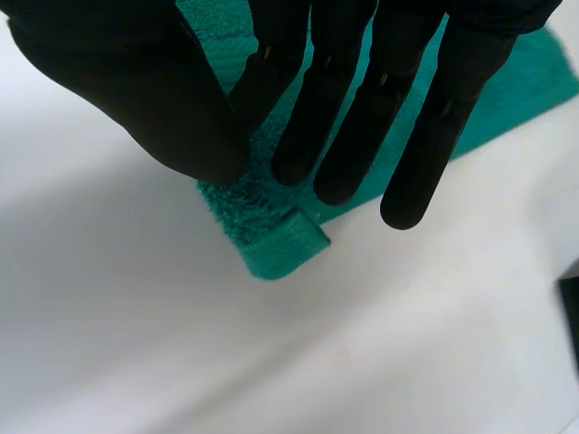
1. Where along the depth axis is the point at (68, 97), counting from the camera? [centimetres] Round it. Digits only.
19
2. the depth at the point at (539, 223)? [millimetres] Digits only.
270
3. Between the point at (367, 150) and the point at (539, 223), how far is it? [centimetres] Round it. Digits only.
21
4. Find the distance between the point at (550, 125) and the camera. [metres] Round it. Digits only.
0.30
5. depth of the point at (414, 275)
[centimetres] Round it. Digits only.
23
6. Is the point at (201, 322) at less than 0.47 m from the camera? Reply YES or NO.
YES
